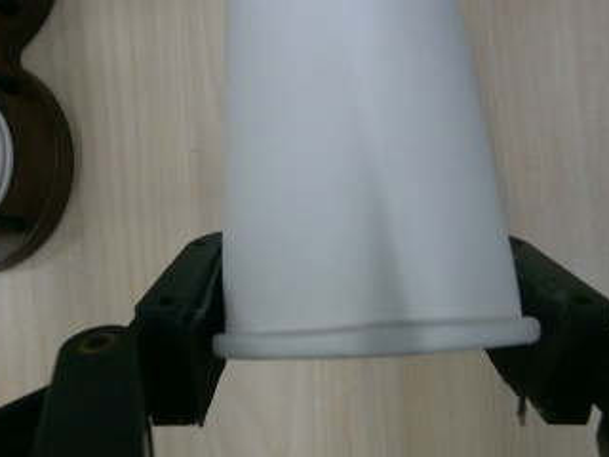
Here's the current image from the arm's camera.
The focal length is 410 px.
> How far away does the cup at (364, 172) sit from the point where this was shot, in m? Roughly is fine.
0.06 m
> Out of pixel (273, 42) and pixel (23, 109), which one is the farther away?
Pixel (23, 109)
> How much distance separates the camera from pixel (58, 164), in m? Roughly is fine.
0.19 m
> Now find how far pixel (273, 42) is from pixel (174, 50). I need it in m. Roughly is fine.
0.15 m
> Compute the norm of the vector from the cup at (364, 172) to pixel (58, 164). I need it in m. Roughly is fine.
0.18 m
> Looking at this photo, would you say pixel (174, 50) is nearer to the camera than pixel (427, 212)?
No
